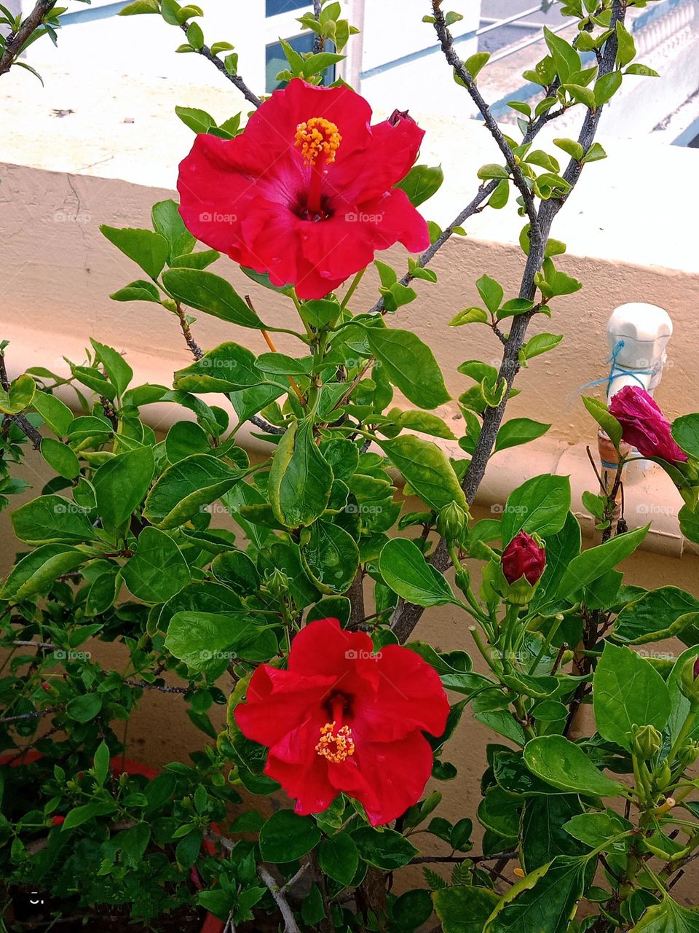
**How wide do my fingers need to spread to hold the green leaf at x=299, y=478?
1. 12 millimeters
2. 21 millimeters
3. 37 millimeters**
3

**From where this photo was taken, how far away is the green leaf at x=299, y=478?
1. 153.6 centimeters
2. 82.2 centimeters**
2

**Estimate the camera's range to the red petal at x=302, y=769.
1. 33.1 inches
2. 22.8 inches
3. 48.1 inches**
1

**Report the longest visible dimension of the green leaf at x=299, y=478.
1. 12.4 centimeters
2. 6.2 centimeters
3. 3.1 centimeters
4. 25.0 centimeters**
2

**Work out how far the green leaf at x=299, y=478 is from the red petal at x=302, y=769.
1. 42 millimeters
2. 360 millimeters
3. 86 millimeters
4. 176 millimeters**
4

